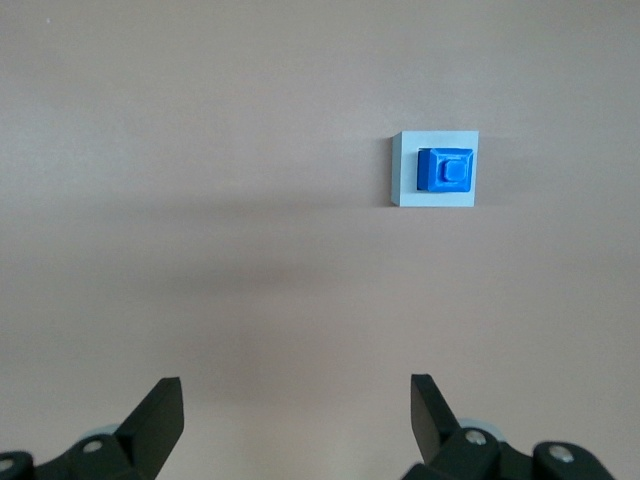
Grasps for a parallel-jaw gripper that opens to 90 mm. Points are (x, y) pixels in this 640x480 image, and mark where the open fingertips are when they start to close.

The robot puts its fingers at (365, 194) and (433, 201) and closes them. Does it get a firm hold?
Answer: No

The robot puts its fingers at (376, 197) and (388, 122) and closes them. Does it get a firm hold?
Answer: No

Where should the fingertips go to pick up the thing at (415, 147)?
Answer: [[448, 209], [452, 129]]

